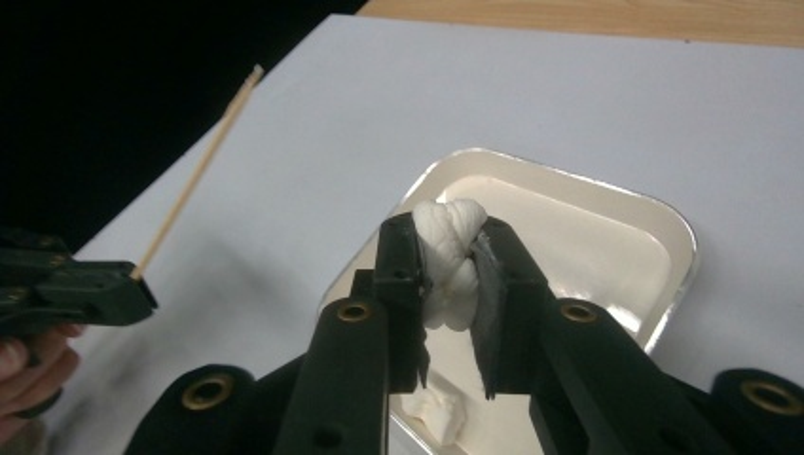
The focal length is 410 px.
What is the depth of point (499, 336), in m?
0.078
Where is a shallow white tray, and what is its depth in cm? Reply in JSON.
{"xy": [607, 237], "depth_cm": 20.8}
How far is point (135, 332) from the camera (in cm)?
32.1
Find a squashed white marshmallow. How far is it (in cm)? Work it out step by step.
Location: (448, 222)
Opposite edges: (450, 203), (450, 327)
Apparent size = 327 - 203 = 124 px
Real size: about 3.1 cm
Distance = focal length * real size / apparent size = 410 * 3.1 / 124 = 10.2 cm
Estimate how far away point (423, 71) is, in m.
0.363
